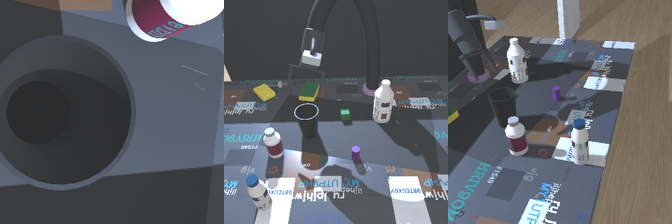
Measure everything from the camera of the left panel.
1. Of the two, the point at column 206, row 71 and the point at column 79, row 155, which is closest to the camera?
the point at column 79, row 155
2. am i right that the cup seen at column 60, row 112 is further from camera than the point at column 37, row 160
yes
3. Between the point at column 62, row 119 and the point at column 207, row 188, which is nearer the lens?
the point at column 62, row 119
4. More than 700 mm between the camera and the point at column 221, row 203?
no
